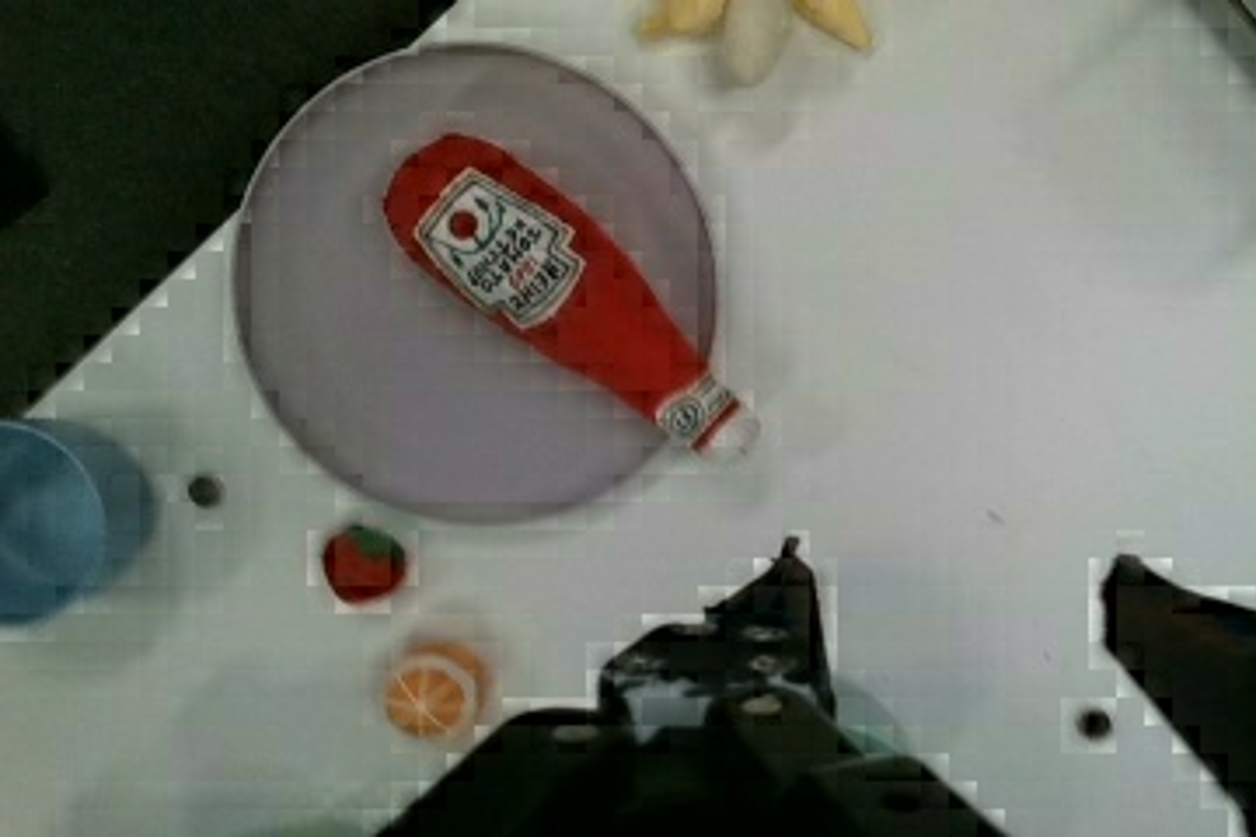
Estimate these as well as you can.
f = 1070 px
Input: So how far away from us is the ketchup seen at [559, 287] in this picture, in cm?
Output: I'd estimate 52.3 centimetres.
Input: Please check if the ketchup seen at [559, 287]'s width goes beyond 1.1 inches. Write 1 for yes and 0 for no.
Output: 1
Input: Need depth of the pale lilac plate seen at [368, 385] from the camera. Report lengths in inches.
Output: Its depth is about 22.4 inches.
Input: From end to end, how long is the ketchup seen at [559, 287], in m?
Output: My estimate is 0.221 metres.
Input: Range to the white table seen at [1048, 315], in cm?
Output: The white table seen at [1048, 315] sits about 58.2 centimetres away.
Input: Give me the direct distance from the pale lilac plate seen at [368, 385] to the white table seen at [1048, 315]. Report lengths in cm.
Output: 36.5 centimetres or so.
